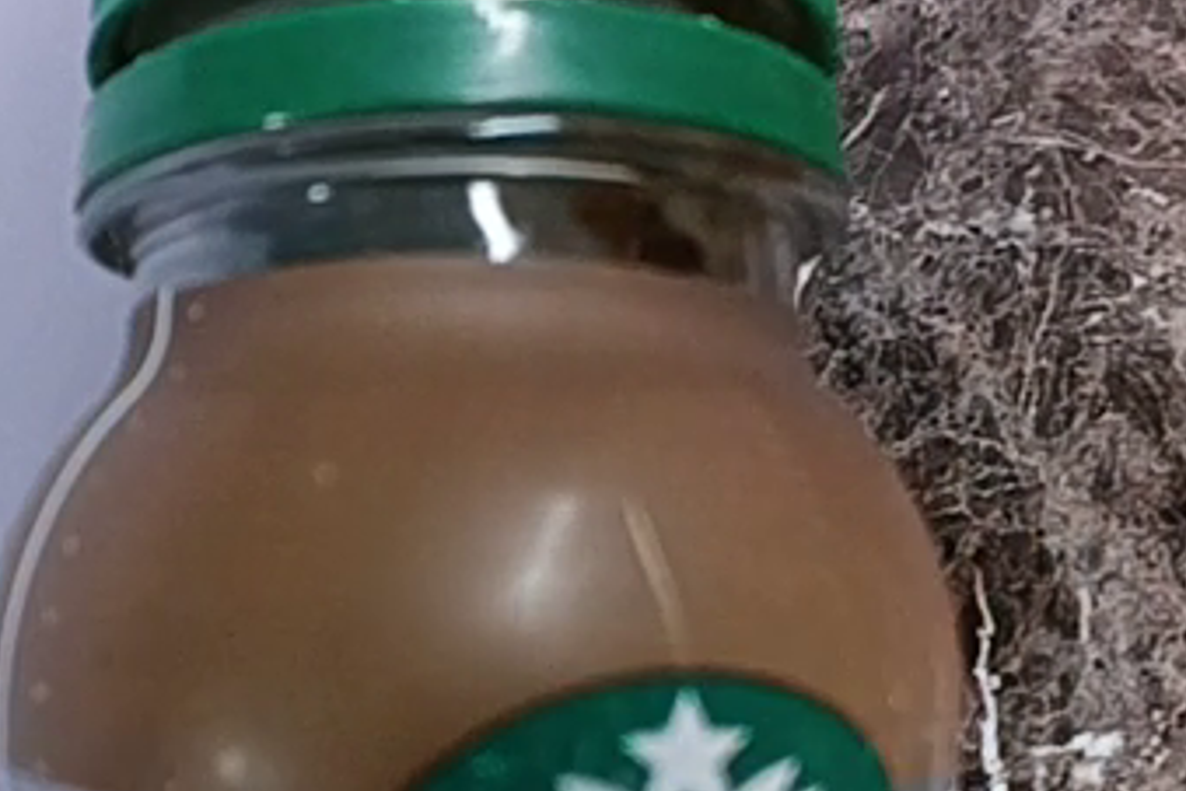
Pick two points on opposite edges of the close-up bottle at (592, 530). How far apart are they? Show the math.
Actual span: about 4.9 cm
Endpoints: (26, 530), (921, 530)
Span in pixels = 921 - 26 = 895 px
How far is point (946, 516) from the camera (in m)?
0.369
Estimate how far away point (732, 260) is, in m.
0.062
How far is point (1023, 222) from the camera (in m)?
0.394
